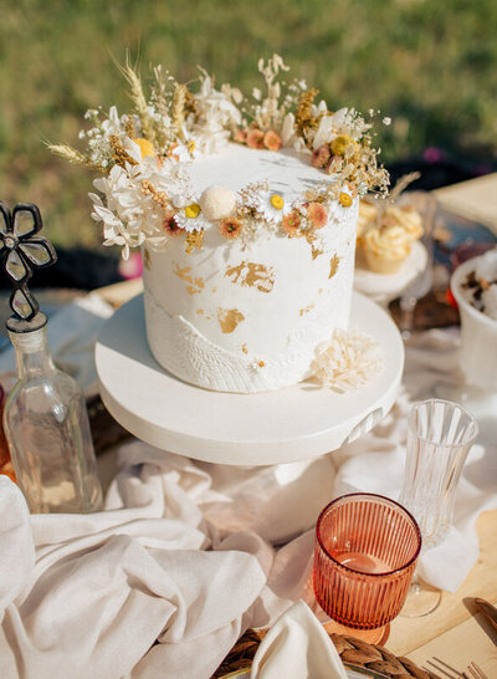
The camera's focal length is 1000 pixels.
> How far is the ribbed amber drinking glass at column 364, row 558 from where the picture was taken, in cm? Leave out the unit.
75.1
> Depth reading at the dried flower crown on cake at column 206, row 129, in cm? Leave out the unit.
77.3
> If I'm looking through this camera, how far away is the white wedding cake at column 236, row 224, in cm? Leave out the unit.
68.8
